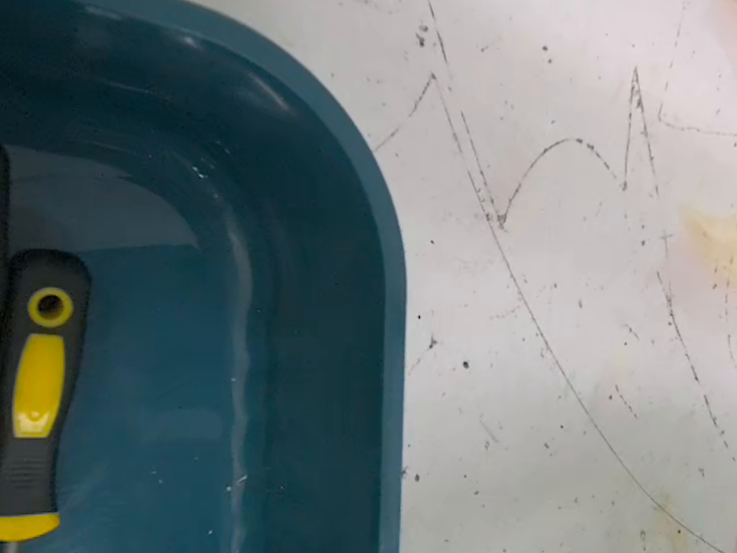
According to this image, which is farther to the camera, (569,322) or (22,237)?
(569,322)

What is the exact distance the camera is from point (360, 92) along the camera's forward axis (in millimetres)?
223

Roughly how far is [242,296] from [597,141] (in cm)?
16.2

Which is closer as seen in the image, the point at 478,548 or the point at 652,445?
the point at 478,548

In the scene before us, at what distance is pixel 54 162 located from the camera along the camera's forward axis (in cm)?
18.2

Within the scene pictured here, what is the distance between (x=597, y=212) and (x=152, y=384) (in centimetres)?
18.2

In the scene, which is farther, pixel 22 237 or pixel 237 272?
pixel 237 272

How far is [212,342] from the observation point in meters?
0.199

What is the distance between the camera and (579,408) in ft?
0.902

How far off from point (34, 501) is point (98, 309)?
4.5 cm

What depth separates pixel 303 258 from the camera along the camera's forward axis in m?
0.181

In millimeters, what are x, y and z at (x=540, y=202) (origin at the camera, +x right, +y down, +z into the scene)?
(69, -28, 262)

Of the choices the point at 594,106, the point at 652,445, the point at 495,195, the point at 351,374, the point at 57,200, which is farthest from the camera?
the point at 652,445

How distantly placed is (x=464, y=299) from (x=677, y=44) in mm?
163

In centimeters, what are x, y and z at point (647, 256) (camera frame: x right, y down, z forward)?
(12.8, -0.9, 29.2)

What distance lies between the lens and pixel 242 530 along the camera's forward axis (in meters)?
0.202

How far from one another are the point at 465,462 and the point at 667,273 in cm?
13.5

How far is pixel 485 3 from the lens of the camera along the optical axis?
246mm

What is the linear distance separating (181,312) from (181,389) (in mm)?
20

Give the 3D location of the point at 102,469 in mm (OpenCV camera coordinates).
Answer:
(-66, 47, 188)

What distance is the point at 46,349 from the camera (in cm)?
16.8

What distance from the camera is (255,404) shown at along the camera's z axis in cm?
20.1

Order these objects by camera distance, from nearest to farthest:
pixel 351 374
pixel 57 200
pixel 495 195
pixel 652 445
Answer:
pixel 351 374 < pixel 57 200 < pixel 495 195 < pixel 652 445
